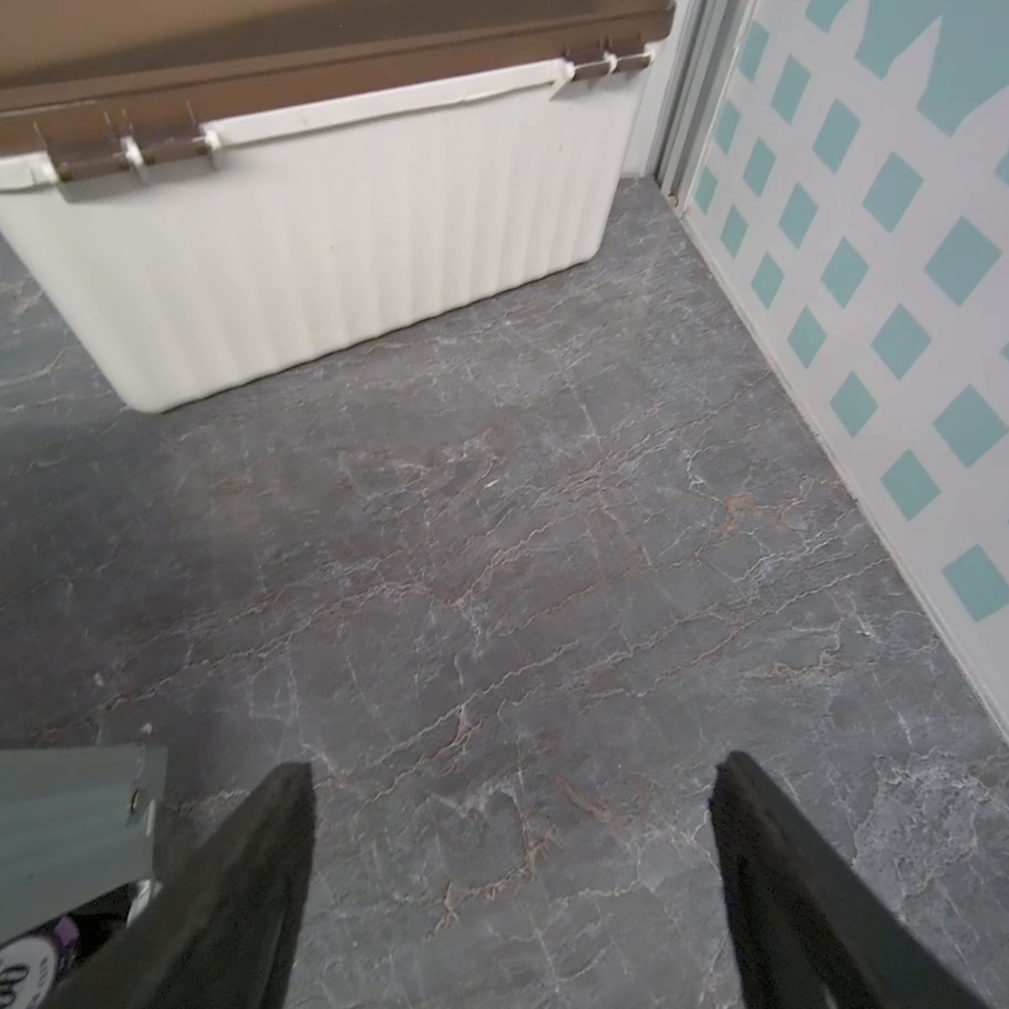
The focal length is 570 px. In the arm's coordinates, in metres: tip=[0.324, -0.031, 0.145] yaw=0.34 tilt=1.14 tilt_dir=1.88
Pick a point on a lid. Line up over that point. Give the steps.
Lid: at (30, 68)
Spot straight below the gripper: (481, 895)
Error right in the image ~ -0.165 m
Error up in the image ~ 0.198 m
Image right, in the arm's axes = (cos(yaw), sin(yaw)) = (cos(0.34), sin(0.34)) = (0.943, 0.333)
Image up, in the arm's axes = (-sin(yaw), cos(yaw)) = (-0.333, 0.943)
Move = error right * image right + error up * image up = -0.165 * (0.943, 0.333) + 0.198 * (-0.333, 0.943) = (-0.222, 0.132) m
Target = tip + move = (0.324, -0.031) + (-0.222, 0.132) = (0.102, 0.101) m
Distance to move = sqrt((-0.222)**2 + 0.132**2) = 0.258 m
Lined up before moving (within 0.02 m)? 0.258 >= 0.02, so no
